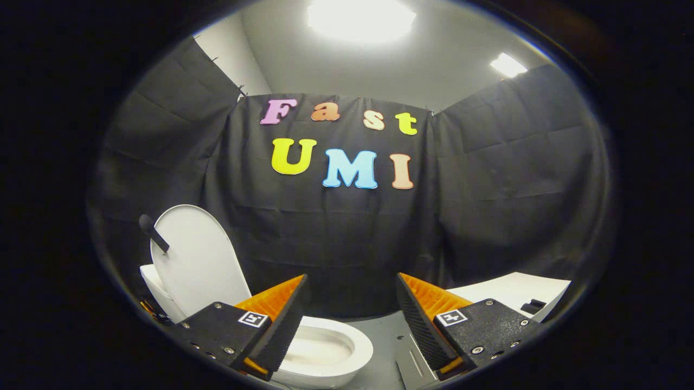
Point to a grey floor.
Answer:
387,331
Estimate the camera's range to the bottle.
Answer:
This image doesn't seem to have a bottle in it.
